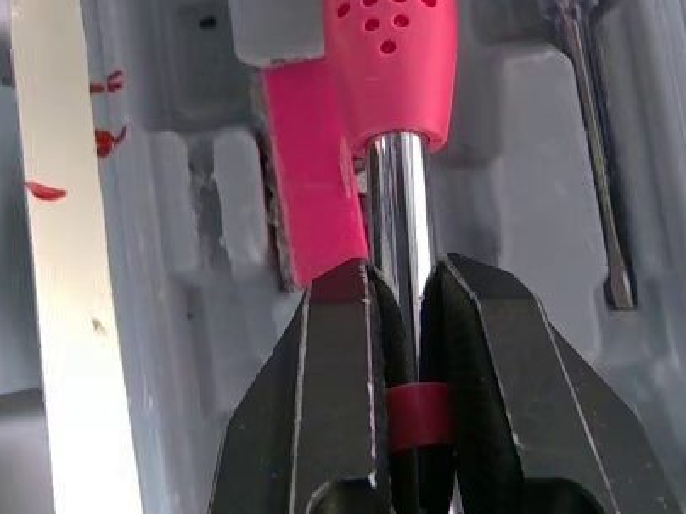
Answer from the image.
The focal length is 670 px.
the spot at pixel (284, 209) vs the spot at pixel (562, 416) nearer: the spot at pixel (562, 416)
farther of the spot at pixel (257, 497) and the spot at pixel (151, 465): the spot at pixel (151, 465)
viewer distance to the spot at pixel (384, 190): 9 cm
sensor-to-spot at pixel (404, 233) distance: 9 cm
spatial distance the spot at pixel (404, 233) to the spot at pixel (284, 209): 5 cm
the spot at pixel (257, 497) to the spot at pixel (562, 416) straight line: 3 cm
